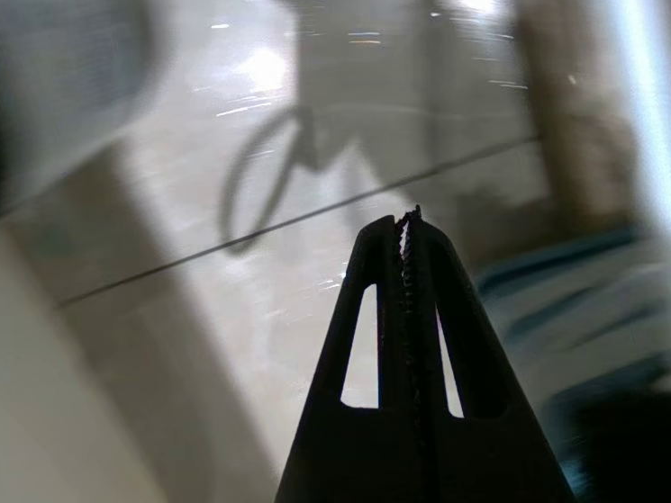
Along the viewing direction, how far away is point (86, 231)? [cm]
Around 34.1cm

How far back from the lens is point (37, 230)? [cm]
Around 34.1cm

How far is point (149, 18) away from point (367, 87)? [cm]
Around 11.5cm

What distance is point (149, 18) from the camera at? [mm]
Around 296mm

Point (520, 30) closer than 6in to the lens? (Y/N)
N

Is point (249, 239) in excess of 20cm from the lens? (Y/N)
Y

